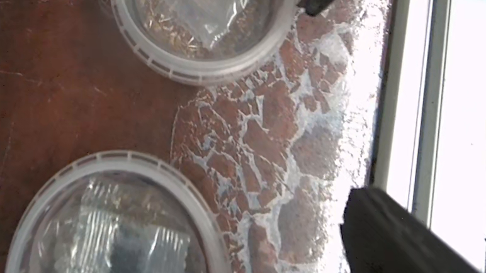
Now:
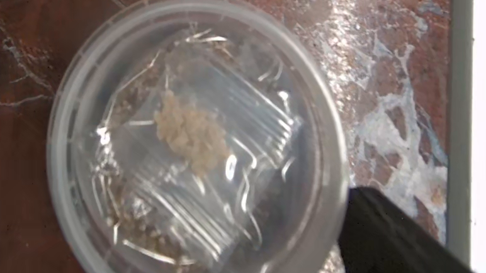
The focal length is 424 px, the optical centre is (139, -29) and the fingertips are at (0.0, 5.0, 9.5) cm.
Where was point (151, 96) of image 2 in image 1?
out of view
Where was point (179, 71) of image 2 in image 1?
out of view
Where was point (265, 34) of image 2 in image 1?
out of view
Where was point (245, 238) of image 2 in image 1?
[231, 32]
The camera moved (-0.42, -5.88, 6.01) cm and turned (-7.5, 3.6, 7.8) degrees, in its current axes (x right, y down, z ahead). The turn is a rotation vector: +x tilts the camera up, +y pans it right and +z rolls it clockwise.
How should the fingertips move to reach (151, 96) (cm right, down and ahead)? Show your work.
In image 1: out of view, so can't triangulate
Depth ≈ 10.2 cm
Right of the camera ≈ 0.3 cm
Down from the camera ≈ 2.8 cm
Offset = (right, down, depth) − fingertips = (0.3, 2.8, 10.2) − (0.0, 5.0, 9.5) = (0.3, -2.2, 0.7) cm
If I closed now, would that point be between the fingertips? no
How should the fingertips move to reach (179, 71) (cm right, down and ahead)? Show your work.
In image 1: out of view, so can't triangulate
Depth ≈ 10.2 cm
Right of the camera ≈ 1.0 cm
Down from the camera ≈ 2.2 cm
Offset = (right, down, depth) − fingertips = (1.0, 2.2, 10.2) − (0.0, 5.0, 9.5) = (1.0, -2.8, 0.7) cm
If I closed now, would that point be between the fingertips? no
